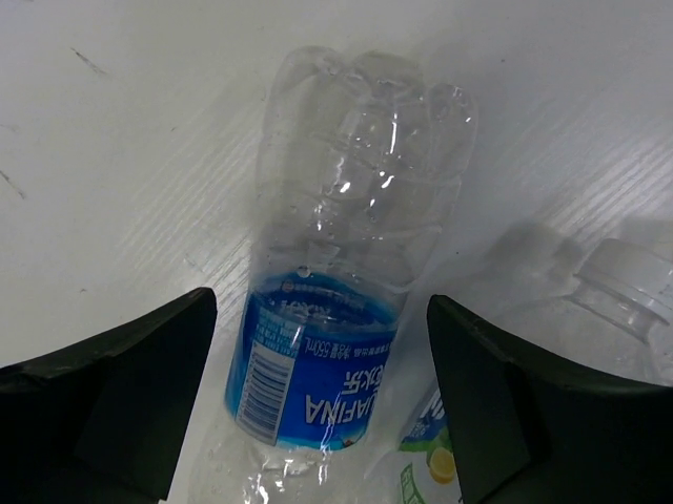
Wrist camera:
How far forward must the end effector still travel before its fingertips draw level with the bottle seen at column 365, row 149 in millimeters? Answer: 60
In the left-right direction, how far is the bottle seen at column 365, row 149 from the fingers in millimeters? Answer: right: 17
